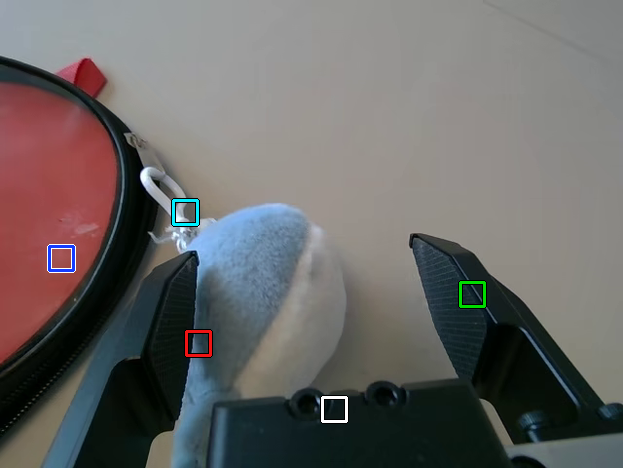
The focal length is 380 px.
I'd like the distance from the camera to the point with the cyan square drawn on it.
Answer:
0.212 meters
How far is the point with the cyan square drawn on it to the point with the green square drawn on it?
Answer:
0.164 meters
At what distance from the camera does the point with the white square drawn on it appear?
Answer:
0.061 meters
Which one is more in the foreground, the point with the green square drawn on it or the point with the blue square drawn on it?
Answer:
the point with the green square drawn on it
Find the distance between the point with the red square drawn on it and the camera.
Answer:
0.121 meters
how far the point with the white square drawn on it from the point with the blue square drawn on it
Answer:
0.178 meters
